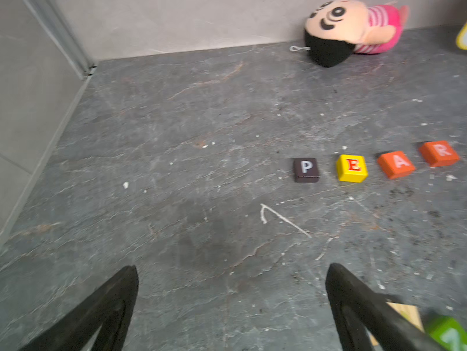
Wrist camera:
What is the camera-relative position of the plush doll, in inches, with the axes x right, y down, z forward? -> (7.6, -8.6, 13.0)
